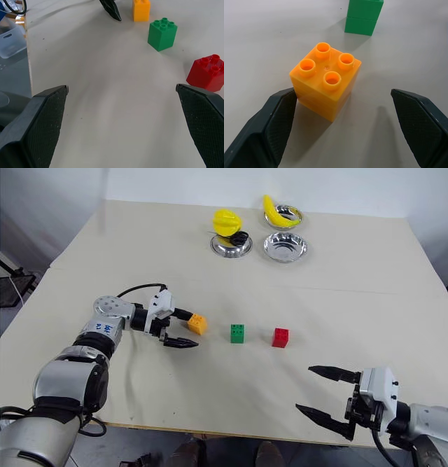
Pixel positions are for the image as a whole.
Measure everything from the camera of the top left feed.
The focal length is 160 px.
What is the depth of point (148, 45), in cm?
27.8
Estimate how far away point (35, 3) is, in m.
0.412
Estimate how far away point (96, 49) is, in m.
0.276
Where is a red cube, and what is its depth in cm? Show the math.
Pixel: (210, 72)
Opposite edges: (193, 62), (223, 84)
Apparent size = √((223 - 193)² + (84 - 62)²) = 37 px
Actual size ≈ 4.5 cm
Depth = focal length × actual size / apparent size = 160 × 4.5 / 37 = 19.5 cm
